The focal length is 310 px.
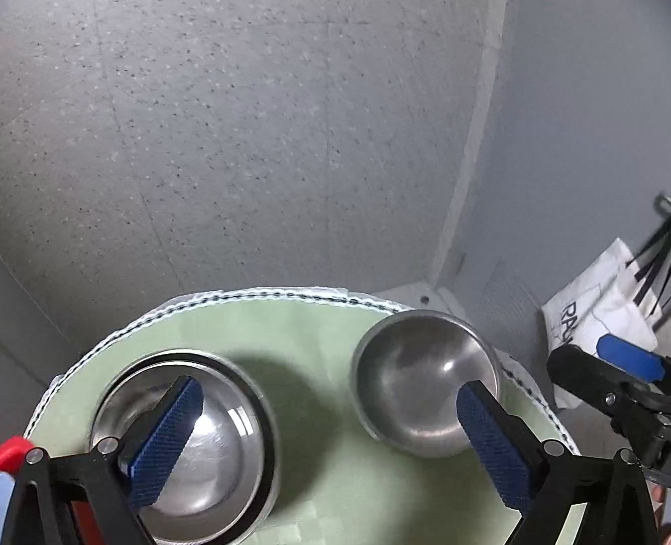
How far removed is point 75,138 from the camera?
0.557m

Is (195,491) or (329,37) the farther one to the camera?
(329,37)

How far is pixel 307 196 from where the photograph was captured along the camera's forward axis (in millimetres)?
967

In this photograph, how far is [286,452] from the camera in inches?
7.01

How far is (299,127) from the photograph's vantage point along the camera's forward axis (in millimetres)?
795

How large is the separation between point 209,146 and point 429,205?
2.690 feet

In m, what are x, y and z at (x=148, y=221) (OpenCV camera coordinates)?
(-0.569, -0.160, 0.824)

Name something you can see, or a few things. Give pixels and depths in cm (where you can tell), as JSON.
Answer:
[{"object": "round green mat", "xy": [327, 518], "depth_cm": 14.6}, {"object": "red rack", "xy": [4, 458]}, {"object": "single steel bowl", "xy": [422, 383]}]

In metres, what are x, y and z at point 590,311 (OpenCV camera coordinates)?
(0.626, 0.090, 0.574)

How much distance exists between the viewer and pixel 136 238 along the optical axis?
33.31 inches

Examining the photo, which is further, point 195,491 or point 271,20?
point 271,20

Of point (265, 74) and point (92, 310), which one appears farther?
point (92, 310)

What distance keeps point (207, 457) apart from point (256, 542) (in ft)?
0.214

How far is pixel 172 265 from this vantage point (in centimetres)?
97.4

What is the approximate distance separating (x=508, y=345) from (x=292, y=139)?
1.108 m

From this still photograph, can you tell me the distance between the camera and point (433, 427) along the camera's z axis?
17.1 centimetres

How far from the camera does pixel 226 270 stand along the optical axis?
107.1 cm

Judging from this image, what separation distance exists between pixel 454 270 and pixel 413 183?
53.7 centimetres
